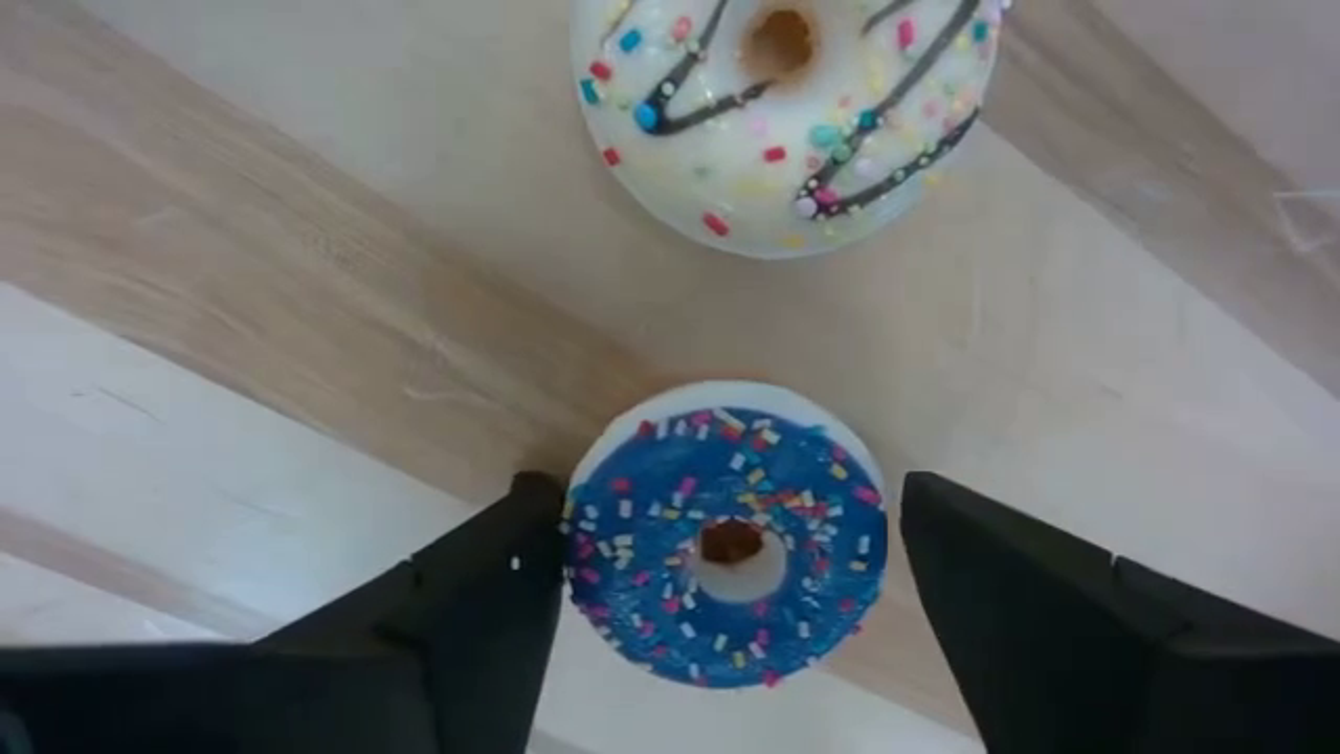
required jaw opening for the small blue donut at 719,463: 0.043 metres
